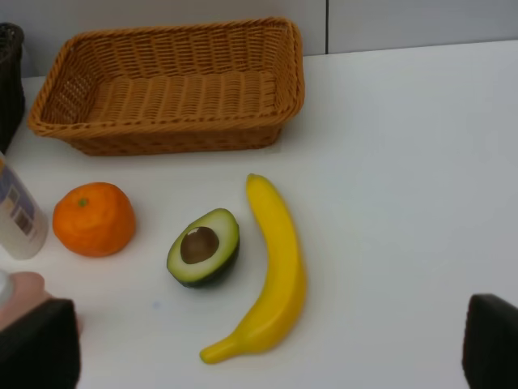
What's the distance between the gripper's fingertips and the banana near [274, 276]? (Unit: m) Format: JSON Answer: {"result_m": 0.29}
